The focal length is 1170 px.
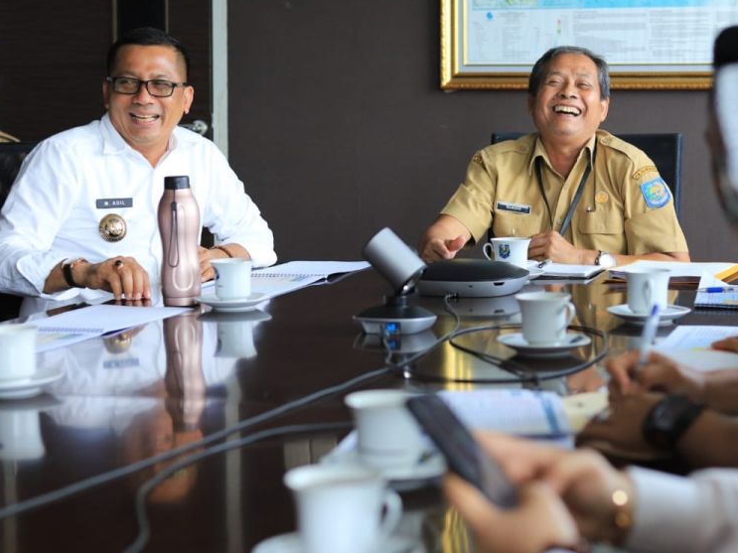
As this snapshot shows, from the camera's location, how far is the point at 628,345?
1803 millimetres

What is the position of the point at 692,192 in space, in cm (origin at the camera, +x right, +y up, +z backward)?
(123, 32, -443)

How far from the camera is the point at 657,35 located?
14.2ft

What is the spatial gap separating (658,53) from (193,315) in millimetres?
2717

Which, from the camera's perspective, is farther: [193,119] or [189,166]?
[193,119]

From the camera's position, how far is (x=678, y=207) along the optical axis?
11.7 feet

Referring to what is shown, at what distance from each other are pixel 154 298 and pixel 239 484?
1.49 meters

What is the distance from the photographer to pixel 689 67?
433 centimetres

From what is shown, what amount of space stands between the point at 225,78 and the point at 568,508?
4003 mm

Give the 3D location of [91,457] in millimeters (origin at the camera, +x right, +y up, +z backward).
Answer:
(-278, -181, -1171)

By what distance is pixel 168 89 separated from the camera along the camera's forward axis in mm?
3156

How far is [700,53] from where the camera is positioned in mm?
4315

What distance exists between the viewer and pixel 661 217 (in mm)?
3312

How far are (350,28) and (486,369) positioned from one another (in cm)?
322

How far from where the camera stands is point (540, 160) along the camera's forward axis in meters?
3.50

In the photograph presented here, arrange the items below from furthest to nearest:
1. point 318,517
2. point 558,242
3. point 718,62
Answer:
point 558,242, point 718,62, point 318,517

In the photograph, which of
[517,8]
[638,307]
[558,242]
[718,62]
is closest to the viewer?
[718,62]

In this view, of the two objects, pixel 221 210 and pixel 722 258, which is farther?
pixel 722 258

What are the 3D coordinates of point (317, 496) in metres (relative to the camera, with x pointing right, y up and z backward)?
(-0.04, -0.15, -0.82)

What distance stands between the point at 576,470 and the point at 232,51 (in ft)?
13.2

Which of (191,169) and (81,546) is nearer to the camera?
(81,546)

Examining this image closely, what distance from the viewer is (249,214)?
3427mm

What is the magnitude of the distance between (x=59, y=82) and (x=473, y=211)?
7.08ft
